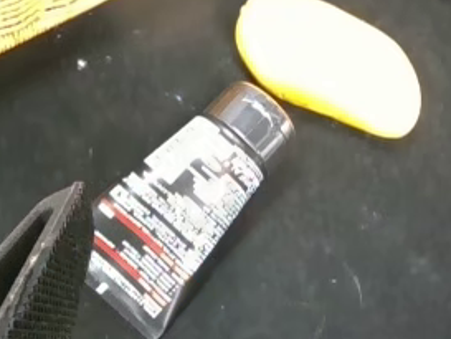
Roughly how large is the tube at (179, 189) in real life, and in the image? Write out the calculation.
Physical size ≈ 13.0 cm
Edge pixels: (107, 301), (248, 85)
Size in pixels = √((248 − 107)² + (301 − 85)²) = 258 px
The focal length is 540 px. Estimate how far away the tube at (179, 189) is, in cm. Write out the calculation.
Depth = focal length × physical size ÷ size in pixels = 540 × 13.0 ÷ 258 = 27.2 cm
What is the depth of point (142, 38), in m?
0.316
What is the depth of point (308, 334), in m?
0.284
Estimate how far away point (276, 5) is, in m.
0.302
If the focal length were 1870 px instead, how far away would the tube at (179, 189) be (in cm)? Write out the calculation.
Depth = focal length × physical size ÷ size in pixels = 1870 × 13.0 ÷ 258 = 94.2 cm
